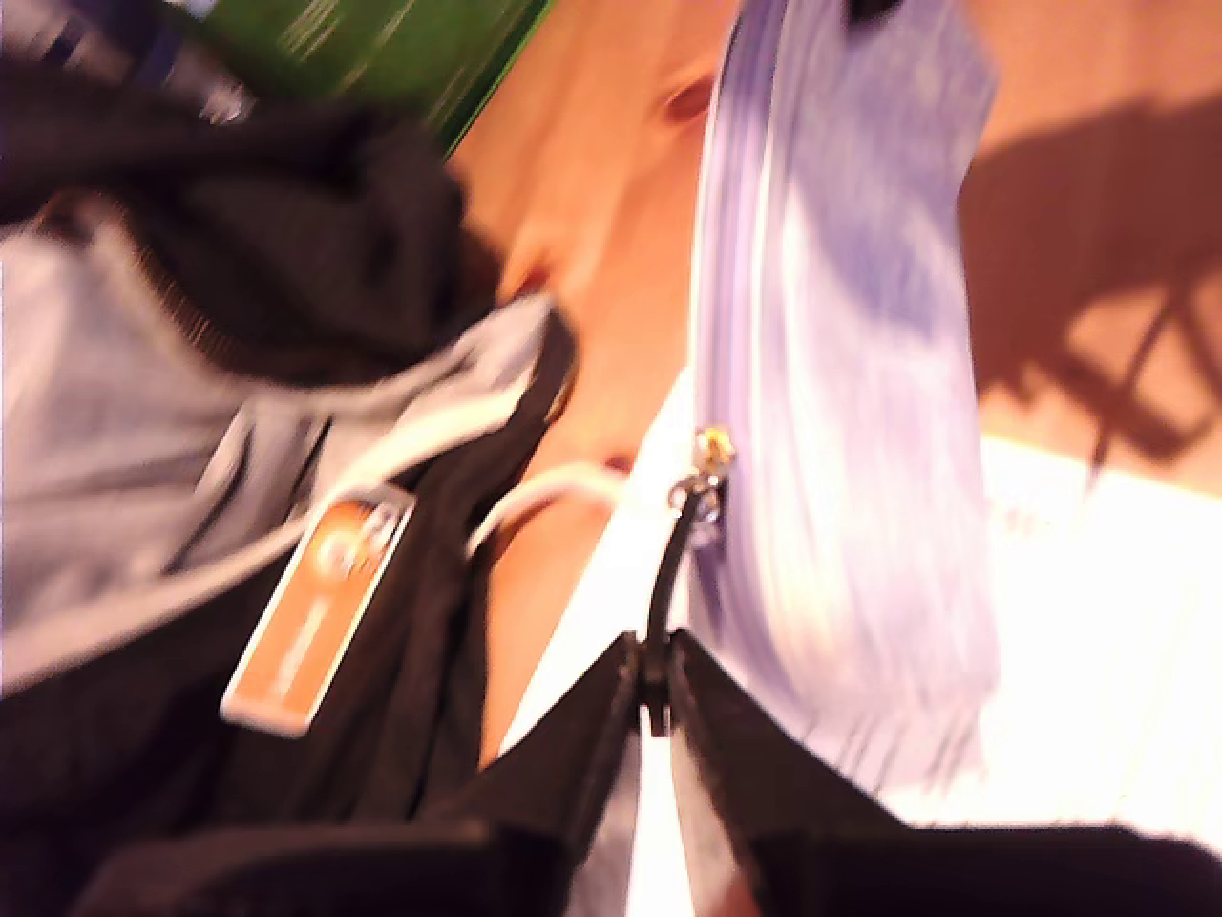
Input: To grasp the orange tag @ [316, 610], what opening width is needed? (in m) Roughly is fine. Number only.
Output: 0.03
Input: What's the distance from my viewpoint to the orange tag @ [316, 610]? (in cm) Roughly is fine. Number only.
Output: 35
